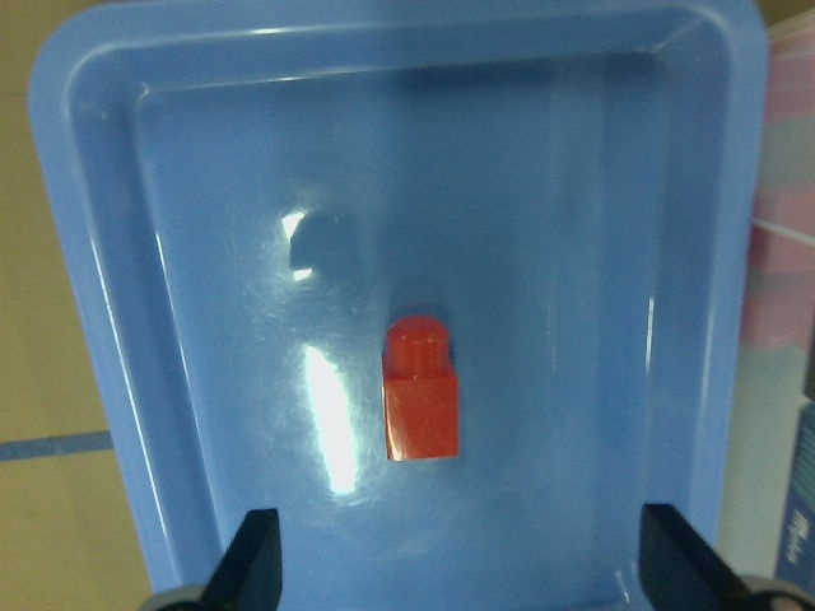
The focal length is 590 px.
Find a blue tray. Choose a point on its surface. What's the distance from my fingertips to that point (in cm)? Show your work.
Where the fingertips would meet: pixel (456, 519), depth ≈ 16.0 cm
Blue tray: pixel (192, 255), depth ≈ 24.5 cm
Ahead = object depth − fingertip depth = 24.5 − 16.0 = 8.5 cm
Right of the fingertips ≈ -10.3 cm
Down from the fingertips ≈ -7.9 cm
Total distance = √(ahead² + right² + down²) = √(8.5² + (-10.3)² + (-7.9)²) = 15.5 cm
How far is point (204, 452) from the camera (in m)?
0.27
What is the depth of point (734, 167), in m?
0.22
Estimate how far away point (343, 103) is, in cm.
23.2
